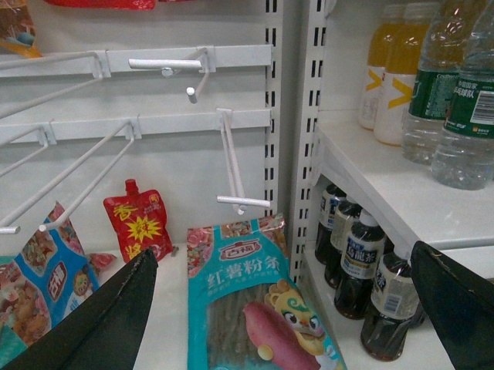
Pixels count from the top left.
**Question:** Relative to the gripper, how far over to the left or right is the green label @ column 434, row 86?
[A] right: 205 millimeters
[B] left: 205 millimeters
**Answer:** [A] right: 205 millimeters

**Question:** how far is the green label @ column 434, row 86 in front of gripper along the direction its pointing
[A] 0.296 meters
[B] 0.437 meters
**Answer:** [A] 0.296 meters

